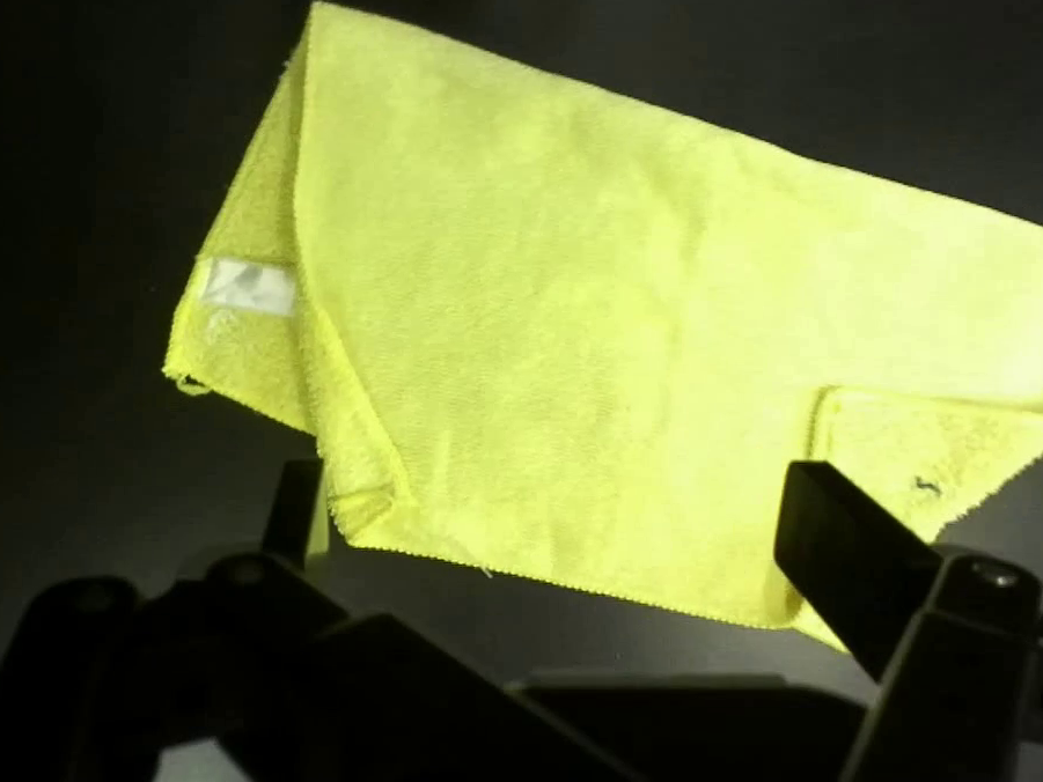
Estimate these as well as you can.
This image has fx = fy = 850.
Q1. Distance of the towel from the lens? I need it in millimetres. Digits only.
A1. 334

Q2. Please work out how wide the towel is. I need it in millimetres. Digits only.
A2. 188

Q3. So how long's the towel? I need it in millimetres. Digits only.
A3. 330

